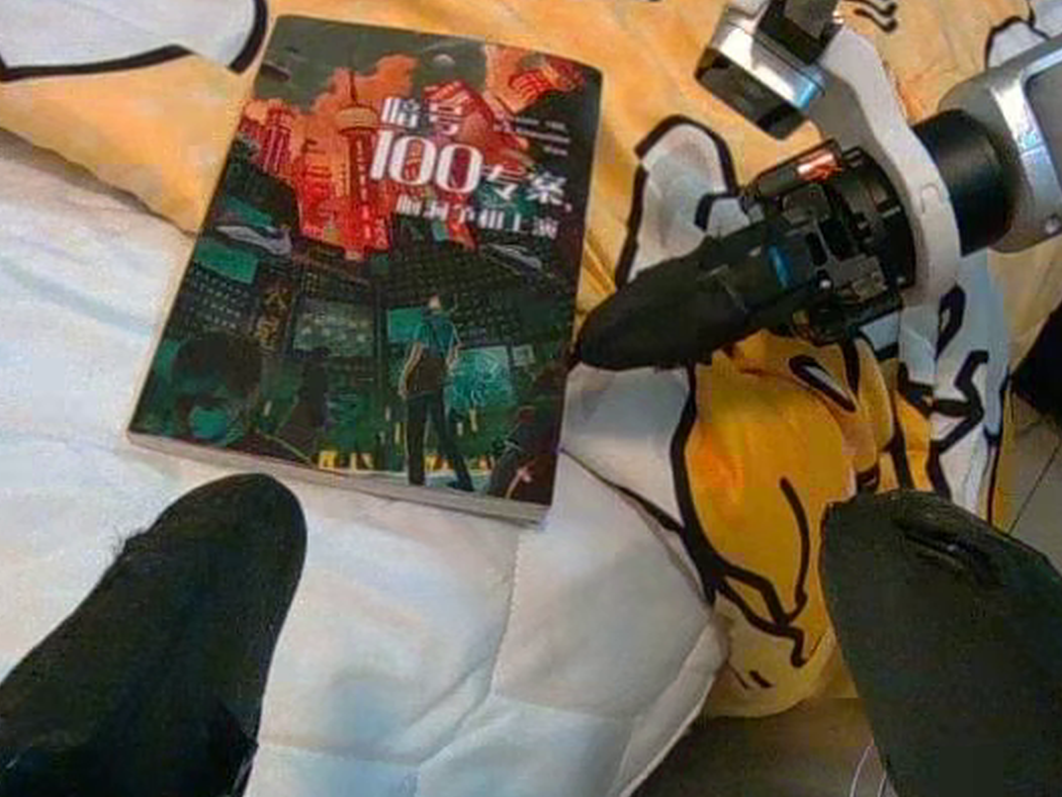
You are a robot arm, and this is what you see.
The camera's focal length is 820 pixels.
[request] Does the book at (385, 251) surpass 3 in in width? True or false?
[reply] True
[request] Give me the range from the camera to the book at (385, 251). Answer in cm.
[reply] About 29.7 cm
